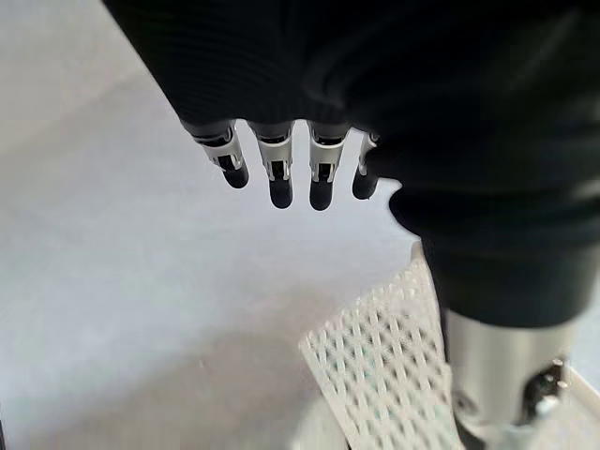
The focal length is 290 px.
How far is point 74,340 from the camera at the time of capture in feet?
2.011

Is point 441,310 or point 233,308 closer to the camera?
point 441,310

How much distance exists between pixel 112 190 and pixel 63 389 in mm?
445

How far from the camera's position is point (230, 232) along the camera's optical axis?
67.3cm

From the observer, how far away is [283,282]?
0.631 m

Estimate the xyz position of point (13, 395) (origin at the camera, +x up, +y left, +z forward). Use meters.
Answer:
(-0.310, 0.595, 0.586)

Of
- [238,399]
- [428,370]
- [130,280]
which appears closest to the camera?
[428,370]

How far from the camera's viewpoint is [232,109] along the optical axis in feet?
0.218

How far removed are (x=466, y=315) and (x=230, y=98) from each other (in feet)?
0.221

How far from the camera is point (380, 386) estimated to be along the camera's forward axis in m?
0.208

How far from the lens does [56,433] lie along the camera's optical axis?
563mm

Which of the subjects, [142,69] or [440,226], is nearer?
[440,226]

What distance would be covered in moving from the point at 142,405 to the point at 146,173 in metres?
0.522

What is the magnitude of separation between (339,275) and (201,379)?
349 millimetres

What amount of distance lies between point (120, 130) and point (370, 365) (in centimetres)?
87.3

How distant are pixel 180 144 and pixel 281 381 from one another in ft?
2.045

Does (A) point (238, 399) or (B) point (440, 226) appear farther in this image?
(A) point (238, 399)

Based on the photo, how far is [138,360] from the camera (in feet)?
1.955

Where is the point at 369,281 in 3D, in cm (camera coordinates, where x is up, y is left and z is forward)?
(-8.2, -13.9, 62.2)

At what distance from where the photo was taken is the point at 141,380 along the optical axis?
1.918ft

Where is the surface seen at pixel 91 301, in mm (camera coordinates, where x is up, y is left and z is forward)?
(-126, 464, 636)

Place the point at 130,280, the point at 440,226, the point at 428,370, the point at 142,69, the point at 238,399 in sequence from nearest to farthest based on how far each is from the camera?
1. the point at 440,226
2. the point at 428,370
3. the point at 238,399
4. the point at 130,280
5. the point at 142,69

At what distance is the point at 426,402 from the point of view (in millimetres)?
195
